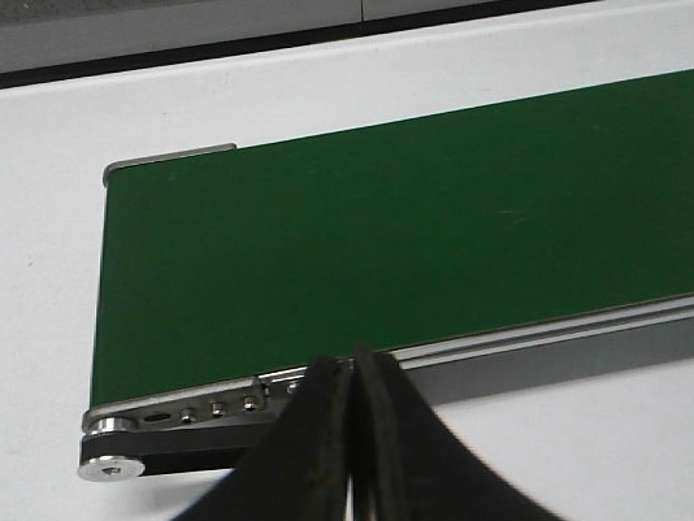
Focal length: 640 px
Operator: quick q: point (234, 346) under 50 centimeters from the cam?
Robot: Yes.
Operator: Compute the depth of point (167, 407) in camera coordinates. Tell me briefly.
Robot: The camera is separated from point (167, 407) by 29.2 centimeters.
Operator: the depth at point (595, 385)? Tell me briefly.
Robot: The range from the camera to point (595, 385) is 35.1 centimeters.
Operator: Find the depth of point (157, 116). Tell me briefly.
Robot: Seen from the camera, point (157, 116) lies at a depth of 50.6 centimeters.
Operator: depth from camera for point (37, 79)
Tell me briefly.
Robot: The camera sees point (37, 79) at a depth of 54.1 centimeters.
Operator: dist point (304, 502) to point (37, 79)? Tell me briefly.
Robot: The 3D distance between point (304, 502) and point (37, 79) comes to 56.7 centimeters.
